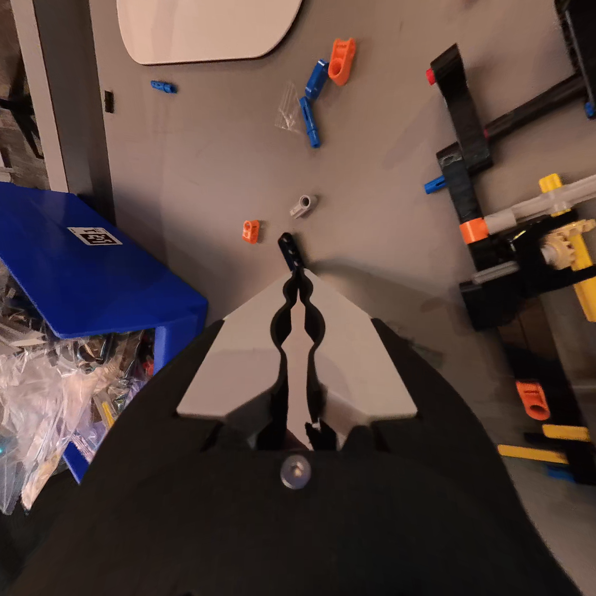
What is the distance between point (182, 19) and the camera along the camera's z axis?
15.7 centimetres

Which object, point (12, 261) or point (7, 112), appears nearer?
point (12, 261)

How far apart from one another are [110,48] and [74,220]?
154mm

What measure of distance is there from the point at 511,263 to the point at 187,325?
7.59 inches

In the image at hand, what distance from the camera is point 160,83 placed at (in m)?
0.179

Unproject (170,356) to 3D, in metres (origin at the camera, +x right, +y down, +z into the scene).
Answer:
(-0.098, 0.045, 0.192)

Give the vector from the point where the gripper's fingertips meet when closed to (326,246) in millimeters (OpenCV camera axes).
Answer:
(17, -15, -3)

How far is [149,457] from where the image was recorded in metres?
0.055

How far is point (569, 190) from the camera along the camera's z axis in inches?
3.28

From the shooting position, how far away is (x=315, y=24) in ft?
0.396

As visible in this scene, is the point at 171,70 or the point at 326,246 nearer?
the point at 326,246

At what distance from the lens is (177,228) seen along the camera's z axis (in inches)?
8.76

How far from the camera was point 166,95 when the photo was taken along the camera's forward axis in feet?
0.612

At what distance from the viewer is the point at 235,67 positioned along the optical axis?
0.493 feet

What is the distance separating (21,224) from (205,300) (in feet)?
0.536

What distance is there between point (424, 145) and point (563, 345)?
10.1 centimetres

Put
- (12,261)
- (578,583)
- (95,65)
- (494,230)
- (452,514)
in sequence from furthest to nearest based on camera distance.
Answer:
(95,65)
(12,261)
(578,583)
(494,230)
(452,514)

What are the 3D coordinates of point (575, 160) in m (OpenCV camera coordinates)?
(0.097, -0.048, 0.088)

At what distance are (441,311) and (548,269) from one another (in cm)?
4.3

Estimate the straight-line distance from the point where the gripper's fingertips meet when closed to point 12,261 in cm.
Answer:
18.7

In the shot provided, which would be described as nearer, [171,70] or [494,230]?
[494,230]

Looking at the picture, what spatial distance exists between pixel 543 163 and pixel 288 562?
140mm

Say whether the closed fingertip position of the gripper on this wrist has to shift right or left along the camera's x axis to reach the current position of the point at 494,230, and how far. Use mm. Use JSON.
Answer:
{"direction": "right", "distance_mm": 72}

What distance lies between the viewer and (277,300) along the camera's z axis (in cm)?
10.6

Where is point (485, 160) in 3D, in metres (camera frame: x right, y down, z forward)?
(0.070, -0.052, 0.094)

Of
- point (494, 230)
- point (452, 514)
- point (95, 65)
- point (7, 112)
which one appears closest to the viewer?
point (452, 514)

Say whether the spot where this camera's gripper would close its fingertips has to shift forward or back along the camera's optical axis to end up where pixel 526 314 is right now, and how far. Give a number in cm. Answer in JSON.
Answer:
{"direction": "back", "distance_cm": 5.4}
